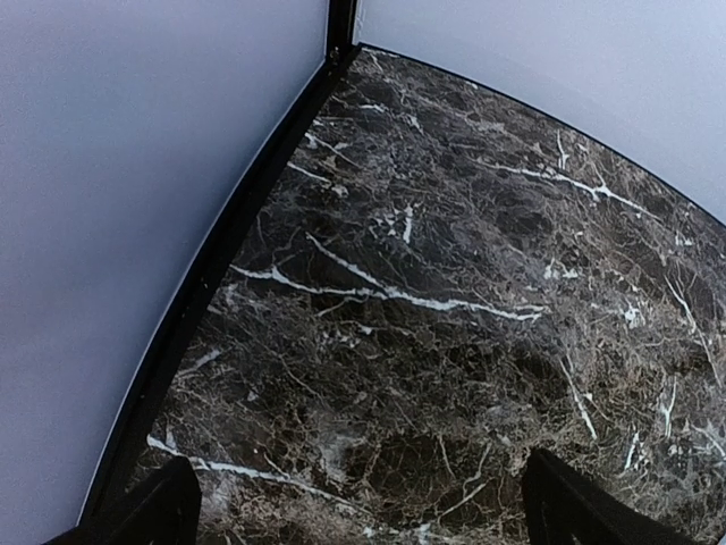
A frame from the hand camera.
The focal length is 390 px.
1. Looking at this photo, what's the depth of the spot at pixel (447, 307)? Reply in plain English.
Roughly 32.9 centimetres.
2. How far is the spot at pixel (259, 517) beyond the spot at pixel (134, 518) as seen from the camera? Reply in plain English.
Just about 18.8 centimetres.
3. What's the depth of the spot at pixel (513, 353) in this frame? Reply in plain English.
31.8 centimetres or so.
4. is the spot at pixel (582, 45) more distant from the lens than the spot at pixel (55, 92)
yep
